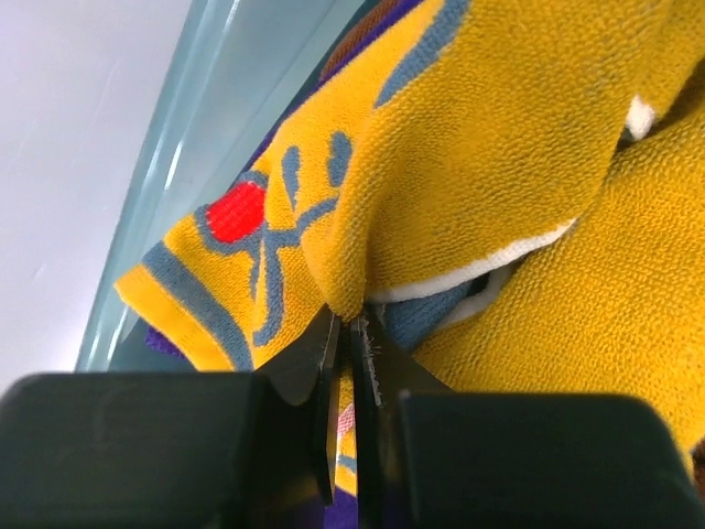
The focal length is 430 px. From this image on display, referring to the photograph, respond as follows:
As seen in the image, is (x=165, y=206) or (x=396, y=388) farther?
(x=165, y=206)

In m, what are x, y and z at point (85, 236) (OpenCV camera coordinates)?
(-0.152, -0.016, 0.242)

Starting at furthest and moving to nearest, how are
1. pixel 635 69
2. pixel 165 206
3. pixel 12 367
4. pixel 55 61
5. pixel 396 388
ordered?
1. pixel 12 367
2. pixel 165 206
3. pixel 55 61
4. pixel 635 69
5. pixel 396 388

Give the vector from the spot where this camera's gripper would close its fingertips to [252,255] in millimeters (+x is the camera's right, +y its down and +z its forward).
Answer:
(-36, -21, 15)

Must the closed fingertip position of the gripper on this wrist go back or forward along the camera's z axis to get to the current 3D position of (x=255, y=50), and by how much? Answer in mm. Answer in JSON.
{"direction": "forward", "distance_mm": 33}

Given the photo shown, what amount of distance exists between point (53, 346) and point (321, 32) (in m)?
0.282

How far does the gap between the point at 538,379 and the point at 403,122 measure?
81mm

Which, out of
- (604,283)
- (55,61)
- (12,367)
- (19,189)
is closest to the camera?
(604,283)

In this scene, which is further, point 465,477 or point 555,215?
point 555,215

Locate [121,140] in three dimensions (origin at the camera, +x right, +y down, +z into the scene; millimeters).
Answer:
(-113, -60, 209)

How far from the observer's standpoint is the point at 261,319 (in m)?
0.149

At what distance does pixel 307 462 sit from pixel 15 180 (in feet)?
0.659

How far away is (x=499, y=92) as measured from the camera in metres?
0.110

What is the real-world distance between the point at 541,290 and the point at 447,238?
0.031 metres

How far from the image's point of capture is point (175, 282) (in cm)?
16.7

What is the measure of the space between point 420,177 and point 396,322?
43 mm

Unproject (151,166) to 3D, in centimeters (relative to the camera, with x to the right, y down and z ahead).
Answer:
(-11.0, -5.3, 23.2)

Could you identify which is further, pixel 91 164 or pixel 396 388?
pixel 91 164

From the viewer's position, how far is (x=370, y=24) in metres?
0.159

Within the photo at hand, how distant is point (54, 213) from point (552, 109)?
0.752ft

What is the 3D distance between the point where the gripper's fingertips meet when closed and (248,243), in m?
0.048

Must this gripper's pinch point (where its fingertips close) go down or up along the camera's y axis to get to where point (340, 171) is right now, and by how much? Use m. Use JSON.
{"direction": "up", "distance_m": 0.046}

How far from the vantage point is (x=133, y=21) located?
0.170 meters

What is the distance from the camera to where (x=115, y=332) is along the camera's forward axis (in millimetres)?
302

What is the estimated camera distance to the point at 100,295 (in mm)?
288

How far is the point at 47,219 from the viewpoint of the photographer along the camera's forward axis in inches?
8.56

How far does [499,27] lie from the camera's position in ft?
0.345
